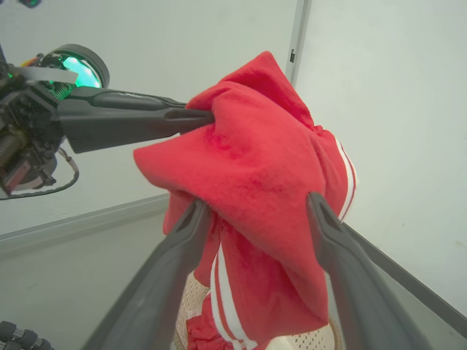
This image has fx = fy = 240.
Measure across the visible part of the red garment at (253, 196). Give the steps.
True size ≈ 15.1 cm
Opposite edges: (219, 81), (295, 333)
Size in pixels = √((295 − 219)² + (333 − 81)²) = 263 px
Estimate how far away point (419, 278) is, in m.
0.615
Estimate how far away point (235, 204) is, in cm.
10.7
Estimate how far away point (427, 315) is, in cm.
60.2
